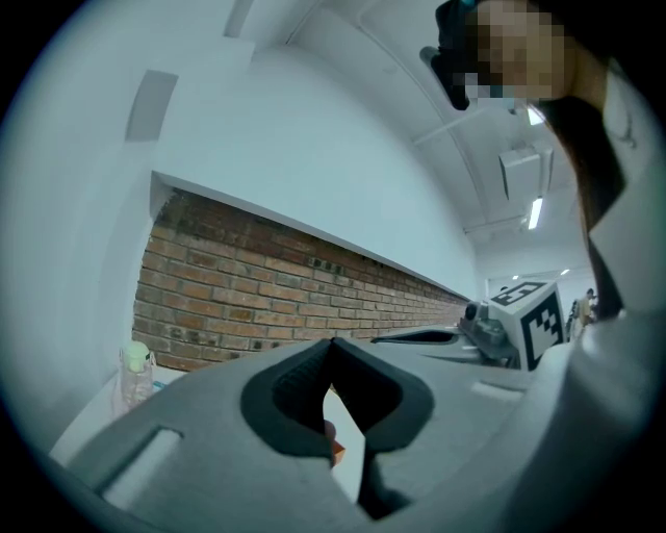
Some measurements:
The depth of the spot at x=205, y=159 is thirty-nine centimetres.
Looking at the spot at x=242, y=232 and the spot at x=441, y=229, the camera sits closer to the spot at x=242, y=232.
The range from the camera to the spot at x=410, y=308 is one hundred thirty centimetres.
In this image, the depth of the spot at x=228, y=177 is roughly forty-five centimetres.
The spot at x=409, y=257 has a depth from the camera of one hundred eight centimetres.
From the viewpoint of this photo, the spot at x=392, y=170 is one hundred eleven centimetres away.
